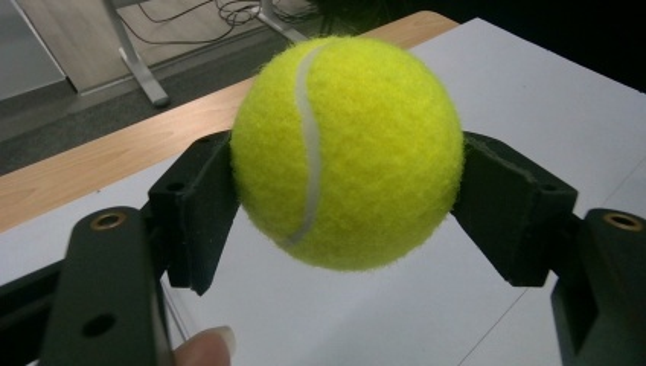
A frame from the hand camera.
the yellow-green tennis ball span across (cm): 6.7
